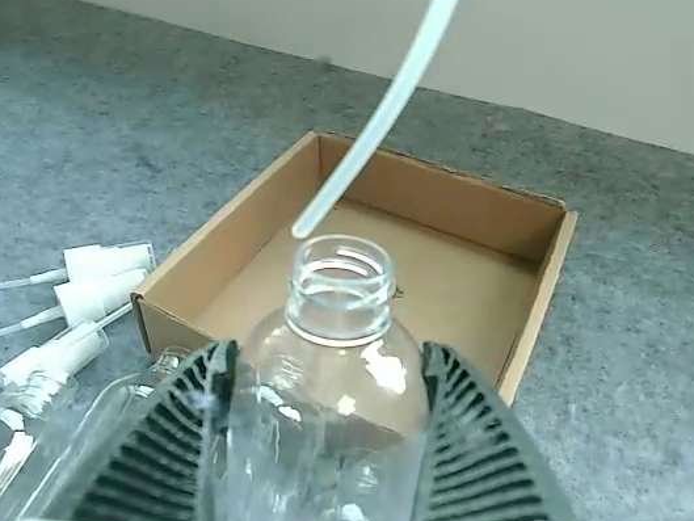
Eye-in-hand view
The estimated depth of the cardboard box seen at (440, 256) from the camera is 13 inches.
As for point (38, 171) and point (501, 264), the farther away is point (38, 171).
The z-distance from the camera to point (341, 126) is 17 inches.
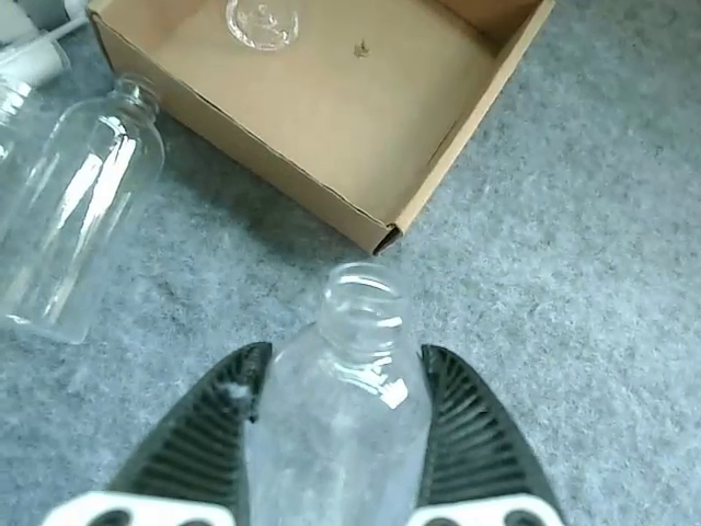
The estimated depth of the uncapped bottle seen at (341, 429) from the camera is 4 inches.
As for point (112, 86) and point (496, 102), the farther away is point (496, 102).
The z-distance from the camera to point (253, 77) is 10 inches.
